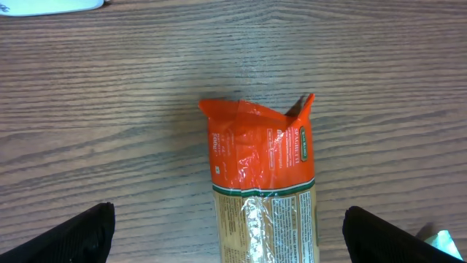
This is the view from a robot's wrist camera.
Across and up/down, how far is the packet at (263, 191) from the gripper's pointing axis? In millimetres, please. 23 mm to the right / 37 mm down.
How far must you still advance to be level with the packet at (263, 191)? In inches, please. Roughly 2.4 in.
